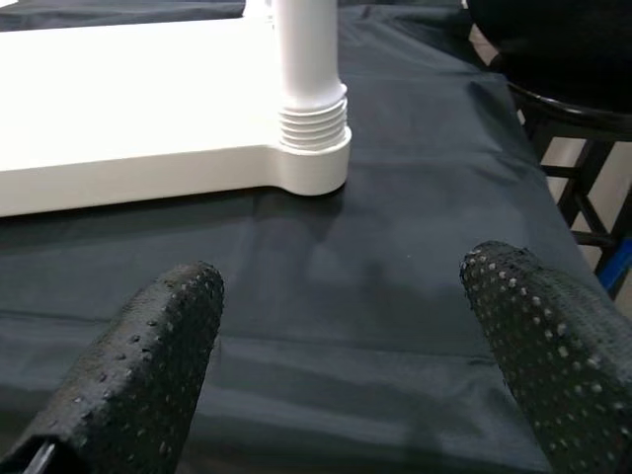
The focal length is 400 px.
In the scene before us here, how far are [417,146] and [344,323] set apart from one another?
0.19m

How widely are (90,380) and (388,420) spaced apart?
0.16 meters

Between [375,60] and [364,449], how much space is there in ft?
1.49

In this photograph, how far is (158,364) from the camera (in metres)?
0.07

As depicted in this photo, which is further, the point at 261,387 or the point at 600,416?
the point at 261,387

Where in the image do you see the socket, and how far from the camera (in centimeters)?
(310, 128), 26.4 centimeters

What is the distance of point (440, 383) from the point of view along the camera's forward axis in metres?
0.20

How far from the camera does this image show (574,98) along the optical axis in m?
0.51

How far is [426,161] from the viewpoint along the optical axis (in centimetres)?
33.2

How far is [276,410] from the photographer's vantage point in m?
0.19

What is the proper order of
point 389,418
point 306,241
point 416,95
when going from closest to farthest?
point 389,418 → point 306,241 → point 416,95

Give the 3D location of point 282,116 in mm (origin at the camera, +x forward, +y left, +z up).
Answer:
(265, 24, 79)

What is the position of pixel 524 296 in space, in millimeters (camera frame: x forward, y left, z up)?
(77, -39, -12)

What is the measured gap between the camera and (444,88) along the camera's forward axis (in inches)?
17.40

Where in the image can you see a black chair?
(552, 49)

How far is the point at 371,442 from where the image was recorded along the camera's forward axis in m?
0.18

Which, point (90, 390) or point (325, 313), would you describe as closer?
point (90, 390)

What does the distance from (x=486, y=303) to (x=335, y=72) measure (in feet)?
0.67

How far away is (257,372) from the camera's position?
0.20m
